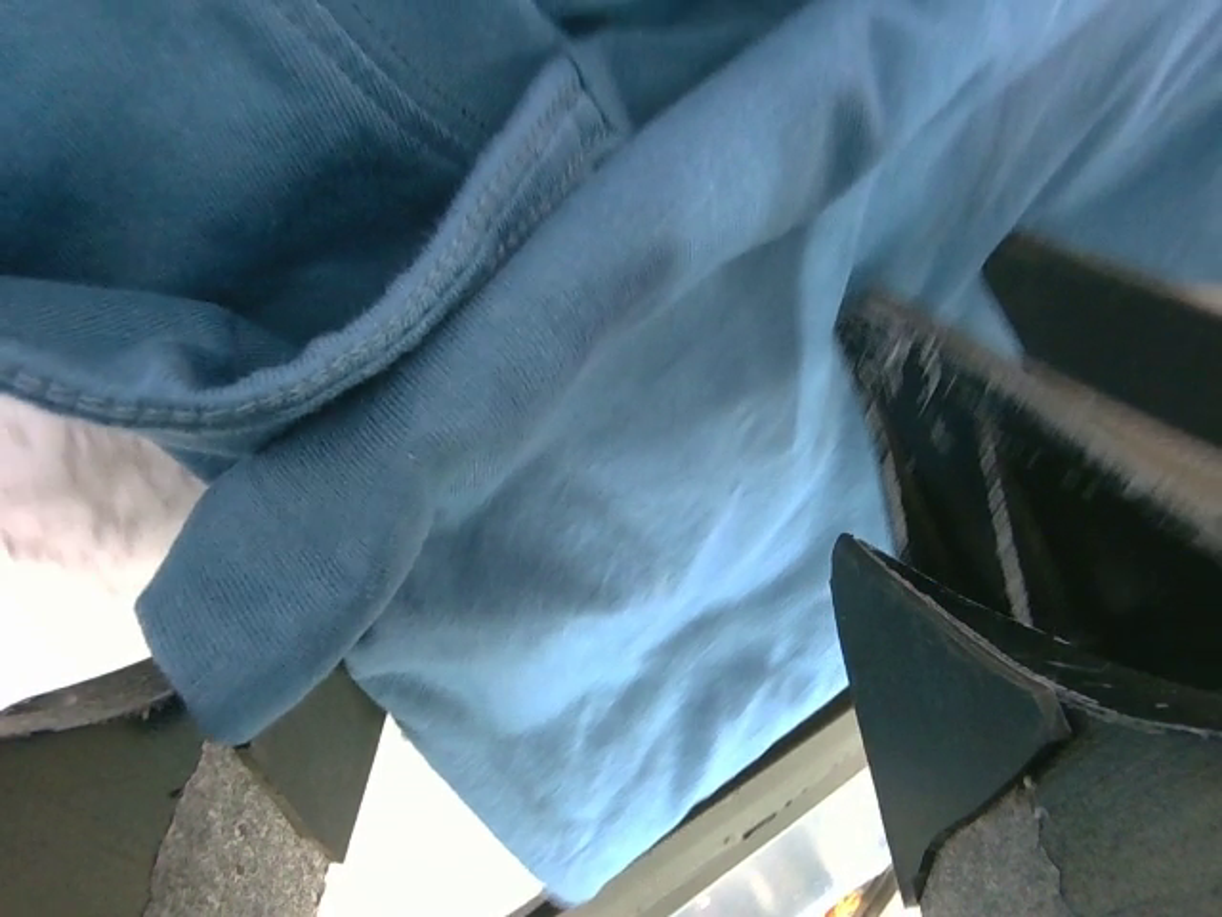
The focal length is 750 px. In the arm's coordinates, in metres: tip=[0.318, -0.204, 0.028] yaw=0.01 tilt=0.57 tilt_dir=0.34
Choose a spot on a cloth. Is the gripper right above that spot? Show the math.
Cloth: pixel (472, 285)
Where the gripper would land: (613, 554)
Error right in the image ~ -0.022 m
Error up in the image ~ 0.065 m
Image right, in the arm's axes = (cos(yaw), sin(yaw)) = (cos(0.01), sin(0.01)) = (1.000, 0.010)
Image up, in the arm's axes = (-sin(yaw), cos(yaw)) = (-0.010, 1.000)
Move = error right * image right + error up * image up = -0.022 * (1.000, 0.010) + 0.065 * (-0.010, 1.000) = (-0.023, 0.065) m
Target = tip + move = (0.318, -0.204) + (-0.023, 0.065) = (0.295, -0.139) m
Length of the move = sqrt((-0.023)**2 + 0.065**2) = 0.069 m
Lined up (within 0.02 m)? 0.069 >= 0.02, so no
